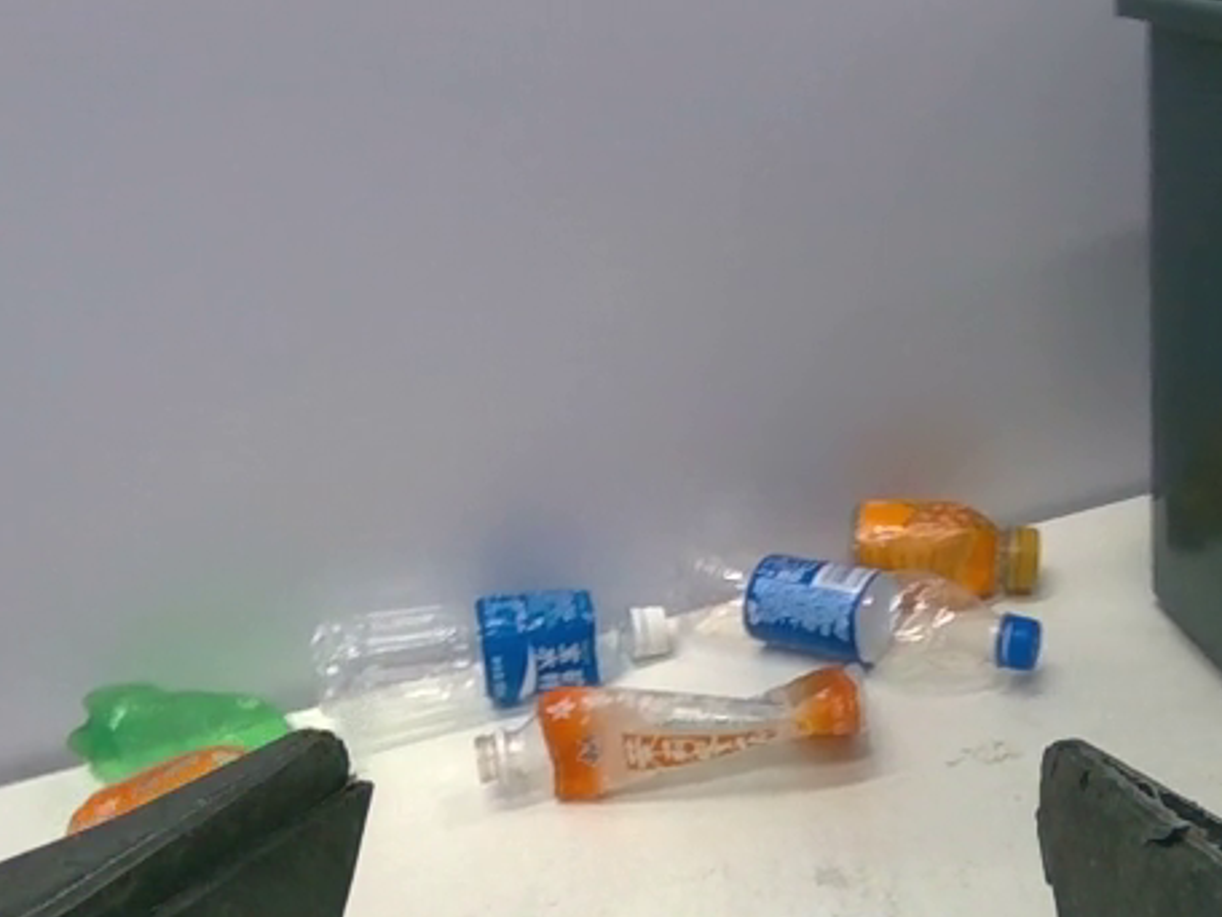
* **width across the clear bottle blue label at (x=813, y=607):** 2.8 inches
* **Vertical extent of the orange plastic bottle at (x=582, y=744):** 2.3 inches
